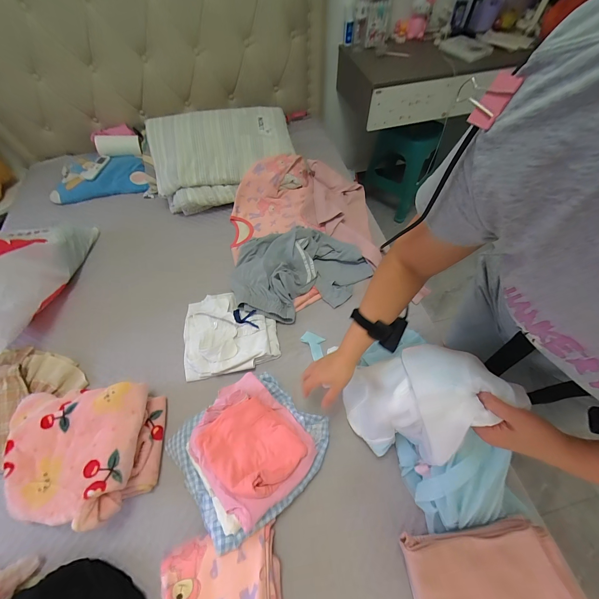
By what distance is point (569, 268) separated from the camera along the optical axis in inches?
8.31

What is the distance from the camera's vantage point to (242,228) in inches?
40.27

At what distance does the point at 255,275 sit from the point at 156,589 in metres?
0.73

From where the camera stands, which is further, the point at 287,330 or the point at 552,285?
the point at 287,330

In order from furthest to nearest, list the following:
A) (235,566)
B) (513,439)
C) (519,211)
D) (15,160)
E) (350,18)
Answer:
(350,18)
(15,160)
(235,566)
(513,439)
(519,211)

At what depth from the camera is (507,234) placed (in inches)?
9.04

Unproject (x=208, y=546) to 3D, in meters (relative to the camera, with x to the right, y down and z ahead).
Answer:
(-0.170, 0.460, 0.501)

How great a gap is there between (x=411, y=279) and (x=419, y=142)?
1.36 m

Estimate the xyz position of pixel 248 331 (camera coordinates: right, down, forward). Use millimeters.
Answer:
(-142, 88, 749)

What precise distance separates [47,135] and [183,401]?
137.0 cm

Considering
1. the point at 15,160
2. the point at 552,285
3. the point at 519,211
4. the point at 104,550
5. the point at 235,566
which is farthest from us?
the point at 15,160

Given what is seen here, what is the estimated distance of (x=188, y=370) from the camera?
0.73m

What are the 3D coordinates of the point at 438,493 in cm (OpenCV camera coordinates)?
(24.1, 33.8, 46.9)

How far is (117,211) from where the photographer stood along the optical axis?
1.08 meters

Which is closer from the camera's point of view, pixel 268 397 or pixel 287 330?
pixel 268 397

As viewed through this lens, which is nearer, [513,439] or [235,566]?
[513,439]

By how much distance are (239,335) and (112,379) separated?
385mm

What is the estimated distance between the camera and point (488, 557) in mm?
478

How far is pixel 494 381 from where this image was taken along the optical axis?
377 millimetres

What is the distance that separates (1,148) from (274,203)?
1.30 m

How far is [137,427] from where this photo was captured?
58.0 centimetres

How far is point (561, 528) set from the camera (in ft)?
3.07

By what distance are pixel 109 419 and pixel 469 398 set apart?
0.67 metres
